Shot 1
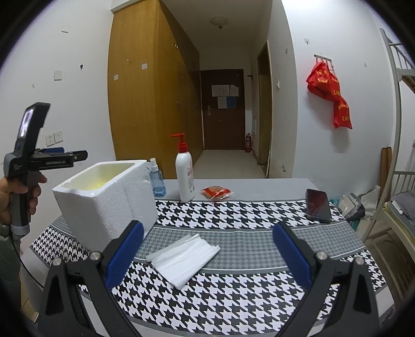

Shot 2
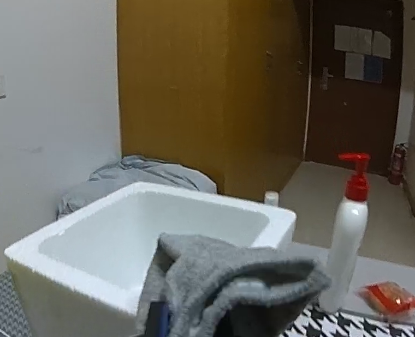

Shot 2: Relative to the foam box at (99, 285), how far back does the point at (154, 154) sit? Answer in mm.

~1506 mm

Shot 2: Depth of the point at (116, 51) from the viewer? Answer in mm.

~1599 mm

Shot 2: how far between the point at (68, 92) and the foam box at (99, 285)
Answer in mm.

~1362 mm

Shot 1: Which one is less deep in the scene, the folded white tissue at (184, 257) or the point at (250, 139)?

The folded white tissue at (184, 257)

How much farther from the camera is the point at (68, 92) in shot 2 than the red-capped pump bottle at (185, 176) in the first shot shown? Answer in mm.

920 mm

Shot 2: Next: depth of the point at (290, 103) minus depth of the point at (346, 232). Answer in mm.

~2456 mm

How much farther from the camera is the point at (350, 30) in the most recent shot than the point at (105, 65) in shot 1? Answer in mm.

2147 mm

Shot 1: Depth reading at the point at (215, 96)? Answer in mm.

~3496 mm

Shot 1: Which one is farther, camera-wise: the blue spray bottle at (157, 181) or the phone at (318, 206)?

The blue spray bottle

